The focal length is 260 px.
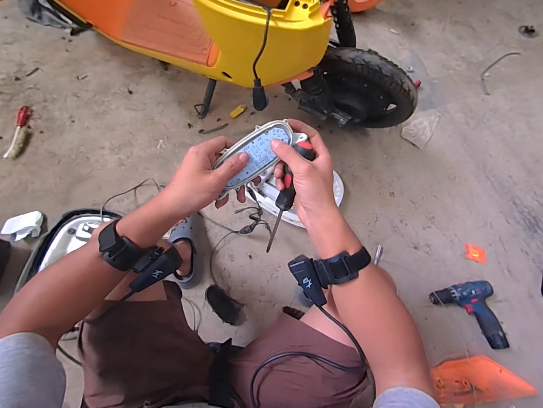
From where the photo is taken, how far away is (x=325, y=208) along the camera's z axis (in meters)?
0.333

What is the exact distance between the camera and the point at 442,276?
33.85 inches

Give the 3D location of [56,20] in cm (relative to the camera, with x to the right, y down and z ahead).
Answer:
(-93.5, -79.8, 113.0)

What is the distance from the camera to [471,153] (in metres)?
1.008

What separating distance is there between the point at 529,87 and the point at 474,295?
0.973m

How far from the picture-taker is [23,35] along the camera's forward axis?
1.097 m

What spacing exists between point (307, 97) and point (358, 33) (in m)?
0.636

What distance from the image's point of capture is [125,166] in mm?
939

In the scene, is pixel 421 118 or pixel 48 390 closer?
pixel 48 390

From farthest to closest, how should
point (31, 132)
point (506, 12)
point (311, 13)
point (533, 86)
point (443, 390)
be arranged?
1. point (506, 12)
2. point (533, 86)
3. point (31, 132)
4. point (443, 390)
5. point (311, 13)

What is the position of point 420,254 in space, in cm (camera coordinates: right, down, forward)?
(50.1, 16.9, 87.4)

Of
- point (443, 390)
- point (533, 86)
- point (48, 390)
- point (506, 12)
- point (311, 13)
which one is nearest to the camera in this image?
point (48, 390)

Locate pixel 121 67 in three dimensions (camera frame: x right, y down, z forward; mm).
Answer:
(-625, -569, 1085)

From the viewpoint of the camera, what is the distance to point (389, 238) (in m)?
0.884

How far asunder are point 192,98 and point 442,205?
3.400ft

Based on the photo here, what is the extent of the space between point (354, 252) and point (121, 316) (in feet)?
1.144

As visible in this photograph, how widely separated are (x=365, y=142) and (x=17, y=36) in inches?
59.32

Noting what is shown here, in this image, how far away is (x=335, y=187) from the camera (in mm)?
904

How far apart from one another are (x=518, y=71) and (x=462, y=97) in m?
0.335

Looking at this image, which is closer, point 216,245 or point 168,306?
point 168,306

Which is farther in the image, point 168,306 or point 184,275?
point 184,275

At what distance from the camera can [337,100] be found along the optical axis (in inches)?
32.11

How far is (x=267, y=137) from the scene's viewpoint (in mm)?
356
